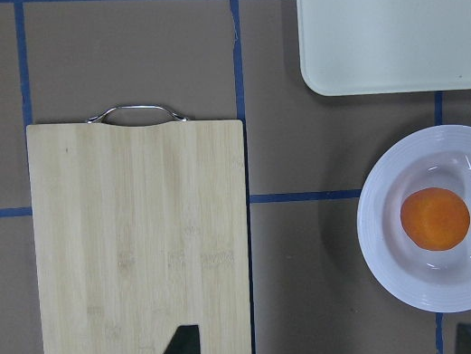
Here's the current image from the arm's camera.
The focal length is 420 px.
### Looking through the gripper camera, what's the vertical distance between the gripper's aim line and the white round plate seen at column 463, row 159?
5 cm up

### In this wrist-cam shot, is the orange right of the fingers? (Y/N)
Y

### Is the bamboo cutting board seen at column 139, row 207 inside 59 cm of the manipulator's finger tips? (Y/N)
Y

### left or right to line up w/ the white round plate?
right

